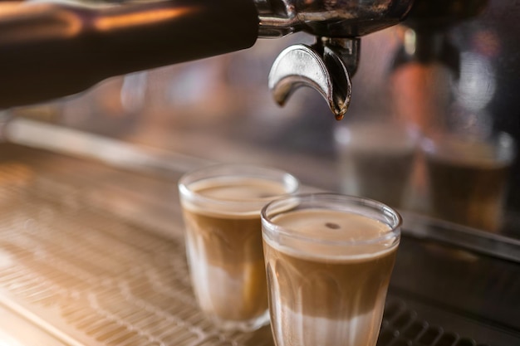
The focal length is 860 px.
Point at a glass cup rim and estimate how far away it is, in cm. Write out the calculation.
Position in the image: (335, 197)
Edges: (260, 214), (401, 221)
Apparent size = √((401 − 260)² + (221 − 214)²) = 141 px
Real size ≈ 7.2 cm
Distance = focal length × real size / apparent size = 860 × 7.2 / 141 = 43.9 cm
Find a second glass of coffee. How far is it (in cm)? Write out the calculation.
Position in the image: (230, 239)
Edges: (228, 328), (230, 164)
Apparent size = √((230 − 228)² + (328 − 164)²) = 164 px
Real size ≈ 9.3 cm
Distance = focal length × real size / apparent size = 860 × 9.3 / 164 = 48.8 cm
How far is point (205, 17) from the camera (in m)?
0.369
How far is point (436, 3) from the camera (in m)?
0.462
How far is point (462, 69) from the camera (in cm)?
47.9
